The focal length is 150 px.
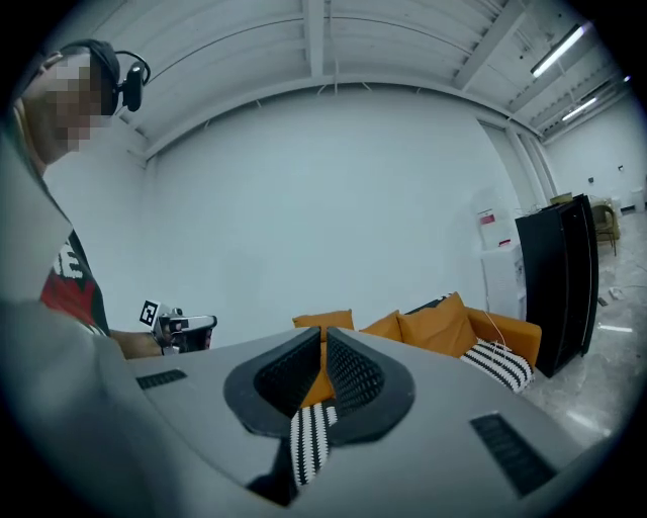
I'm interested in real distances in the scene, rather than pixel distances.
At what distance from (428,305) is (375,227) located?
25.00 inches

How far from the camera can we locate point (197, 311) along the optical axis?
2.865ft

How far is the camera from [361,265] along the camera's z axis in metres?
0.942

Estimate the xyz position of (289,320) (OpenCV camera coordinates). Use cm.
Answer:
(-21.4, 39.7, 88.8)

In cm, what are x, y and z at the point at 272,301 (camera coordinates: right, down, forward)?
(-32.2, 28.6, 89.8)

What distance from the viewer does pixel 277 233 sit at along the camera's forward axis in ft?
3.092

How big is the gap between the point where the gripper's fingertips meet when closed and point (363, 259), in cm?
87.7

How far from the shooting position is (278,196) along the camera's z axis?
964mm

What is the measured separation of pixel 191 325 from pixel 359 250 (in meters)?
0.883

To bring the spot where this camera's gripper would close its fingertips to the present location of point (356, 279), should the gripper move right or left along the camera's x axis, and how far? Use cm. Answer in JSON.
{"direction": "right", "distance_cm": 20.6}

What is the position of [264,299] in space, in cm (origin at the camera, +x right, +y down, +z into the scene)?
(-37.4, 27.5, 89.7)

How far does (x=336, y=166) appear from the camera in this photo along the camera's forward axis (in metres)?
0.997

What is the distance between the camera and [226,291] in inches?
35.14

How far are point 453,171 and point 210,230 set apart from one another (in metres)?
2.010

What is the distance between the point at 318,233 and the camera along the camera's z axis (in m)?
0.954

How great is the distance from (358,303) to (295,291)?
39.4 cm

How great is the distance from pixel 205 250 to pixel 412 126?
2.011m

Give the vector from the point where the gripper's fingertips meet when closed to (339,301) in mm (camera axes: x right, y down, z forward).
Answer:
(98, 231, 809)

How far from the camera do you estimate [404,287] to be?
0.923 meters

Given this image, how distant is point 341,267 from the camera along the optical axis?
36.98 inches

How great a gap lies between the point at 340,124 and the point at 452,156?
3.492 ft

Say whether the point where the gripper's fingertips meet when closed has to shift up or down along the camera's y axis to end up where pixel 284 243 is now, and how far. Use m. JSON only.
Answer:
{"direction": "up", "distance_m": 0.132}
